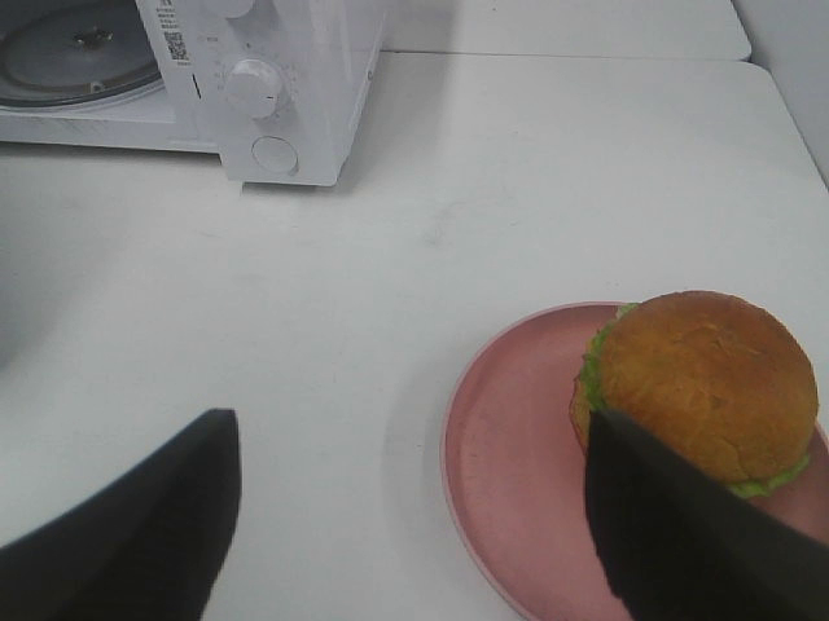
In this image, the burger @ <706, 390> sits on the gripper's right.
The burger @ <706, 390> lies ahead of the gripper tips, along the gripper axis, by 16.1cm.
